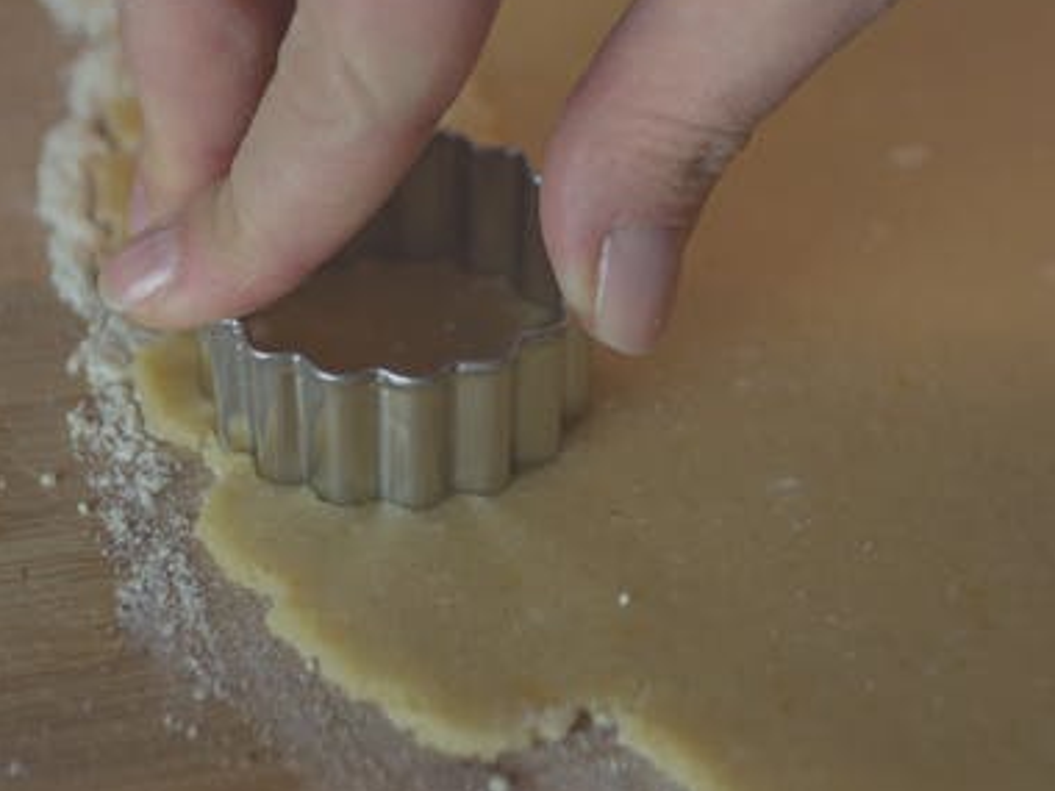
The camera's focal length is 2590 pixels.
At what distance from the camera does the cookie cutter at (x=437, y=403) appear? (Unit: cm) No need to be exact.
Close to 29 centimeters.
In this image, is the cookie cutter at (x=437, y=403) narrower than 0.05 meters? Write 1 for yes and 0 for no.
1
